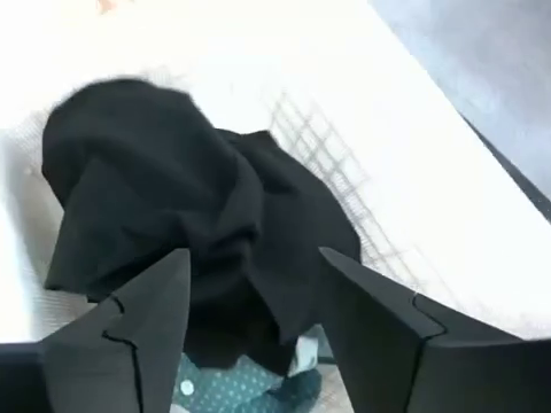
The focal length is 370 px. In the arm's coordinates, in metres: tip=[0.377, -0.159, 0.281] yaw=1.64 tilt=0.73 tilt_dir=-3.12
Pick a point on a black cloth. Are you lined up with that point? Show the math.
Black cloth: pixel (169, 196)
Where the gripper would land if lowered vertically: (234, 308)
Error right in the image ≈ -0.038 m
Error up in the image ≈ 0.060 m
Image right, in the arm's axes = (cos(yaw), sin(yaw)) = (cos(1.64), sin(1.64)) = (-0.069, 0.998)
Image up, in the arm's axes = (-sin(yaw), cos(yaw)) = (-0.998, -0.069)
Move = error right * image right + error up * image up = -0.038 * (-0.069, 0.998) + 0.060 * (-0.998, -0.069) = (-0.057, -0.042) m
Goal = tip + move = (0.377, -0.159) + (-0.057, -0.042) = (0.320, -0.201) m
Distance to move = sqrt((-0.057)^2 + (-0.042)^2) = 0.071 m
Lined up (within 0.02 m)? 0.071 >= 0.02, so no
